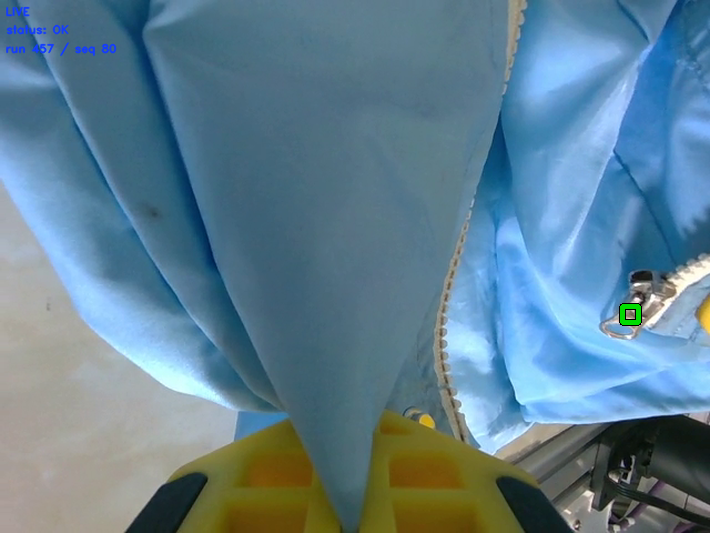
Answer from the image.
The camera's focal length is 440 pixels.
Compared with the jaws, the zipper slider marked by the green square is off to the right.
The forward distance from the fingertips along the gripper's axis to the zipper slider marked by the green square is 4 centimetres.
